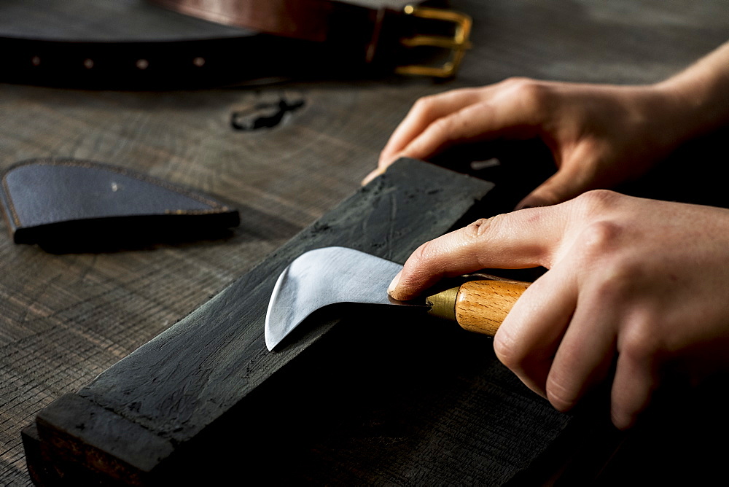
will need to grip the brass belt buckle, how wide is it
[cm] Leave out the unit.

4.6

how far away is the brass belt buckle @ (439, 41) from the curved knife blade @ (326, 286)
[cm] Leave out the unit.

29.6

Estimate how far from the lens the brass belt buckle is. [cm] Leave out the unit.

63.5

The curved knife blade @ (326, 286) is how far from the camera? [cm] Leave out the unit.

38.6

